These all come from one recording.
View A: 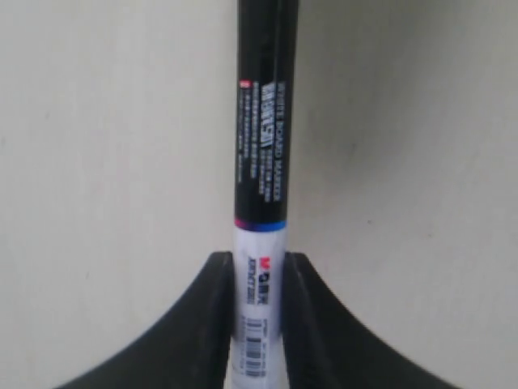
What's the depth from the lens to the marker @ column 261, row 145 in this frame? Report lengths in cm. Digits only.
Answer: 9.6
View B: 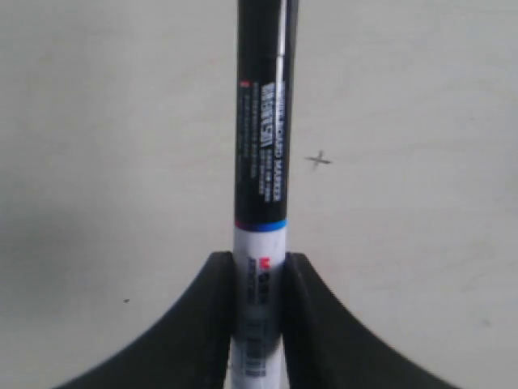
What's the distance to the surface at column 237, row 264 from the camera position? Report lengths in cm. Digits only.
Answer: 10.6
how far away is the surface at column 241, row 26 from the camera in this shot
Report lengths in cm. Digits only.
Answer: 9.3
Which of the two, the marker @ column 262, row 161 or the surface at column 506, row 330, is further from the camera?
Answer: surface at column 506, row 330
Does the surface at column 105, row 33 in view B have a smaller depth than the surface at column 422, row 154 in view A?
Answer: no
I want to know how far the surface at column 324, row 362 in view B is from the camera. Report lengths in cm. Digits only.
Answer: 6.6
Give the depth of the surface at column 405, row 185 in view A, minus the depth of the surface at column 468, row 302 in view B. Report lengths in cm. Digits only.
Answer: -3.4
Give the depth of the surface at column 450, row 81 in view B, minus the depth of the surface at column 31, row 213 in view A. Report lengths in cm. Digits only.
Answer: -4.0
